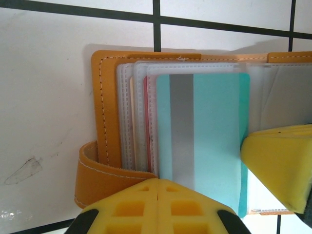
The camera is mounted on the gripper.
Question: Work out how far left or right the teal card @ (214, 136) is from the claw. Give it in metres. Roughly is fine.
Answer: Right 0.03 m.

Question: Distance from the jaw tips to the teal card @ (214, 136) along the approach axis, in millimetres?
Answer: 16 mm.

